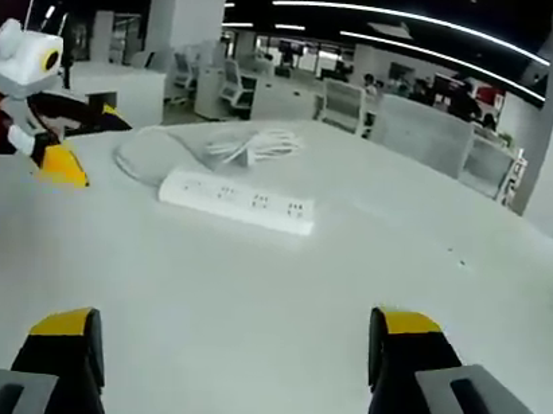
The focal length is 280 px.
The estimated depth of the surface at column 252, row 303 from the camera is 10 in.
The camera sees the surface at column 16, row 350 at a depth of 5 in.
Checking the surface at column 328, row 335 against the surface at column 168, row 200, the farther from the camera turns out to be the surface at column 168, row 200.
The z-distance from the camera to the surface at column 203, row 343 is 8 in.
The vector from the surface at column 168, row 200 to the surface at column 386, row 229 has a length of 13 in.
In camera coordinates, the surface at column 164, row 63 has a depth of 159 in.
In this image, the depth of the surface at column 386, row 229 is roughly 17 in.
